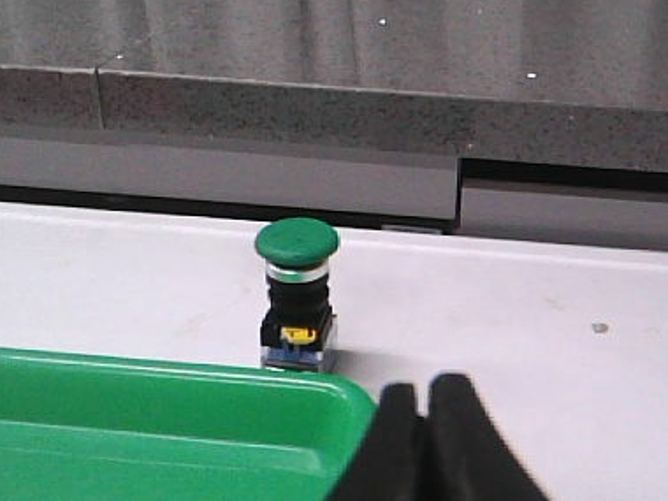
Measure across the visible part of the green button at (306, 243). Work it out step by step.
Actual size ≈ 3.7 cm
Opposite edges: (255, 243), (338, 243)
Size in the image = 338 - 255 = 83 px
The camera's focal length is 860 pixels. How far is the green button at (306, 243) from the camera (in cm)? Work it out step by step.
Depth = focal length × actual size / size in the image = 860 × 3.7 / 83 = 38.3 cm
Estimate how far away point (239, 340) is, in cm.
45.2
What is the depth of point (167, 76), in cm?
52.7
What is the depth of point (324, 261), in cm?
39.1
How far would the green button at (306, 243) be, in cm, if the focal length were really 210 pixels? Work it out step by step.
Depth = focal length × actual size / size in the image = 210 × 3.7 / 83 = 9.4 cm
